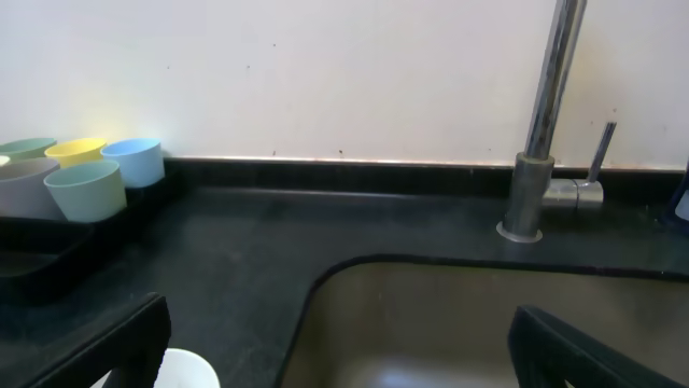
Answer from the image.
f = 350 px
Quick check: how far is the plain white wall at <323, 77> from the low dark upstand at <355, 177>?
[A] 14.3 centimetres [B] 6.6 centimetres [C] 30.8 centimetres
[A]
Distance of the tall chrome tap at <542, 128> from camera < 90 centimetres?
[A] No [B] Yes
[B]
Of point <475, 277> and point <501, 209>, which has the smaller depth?
[A] point <475, 277> [B] point <501, 209>
[A]
Of point <422, 209> and point <516, 240>, which is a longer way from the camera?
[A] point <422, 209> [B] point <516, 240>
[A]
Does point <662, 216> appear deeper in the image than point <626, 319>?
[A] No [B] Yes
[B]
I'd like the distance from the camera to the low dark upstand at <355, 177>.
[A] 50.4 centimetres [B] 90.3 centimetres
[A]
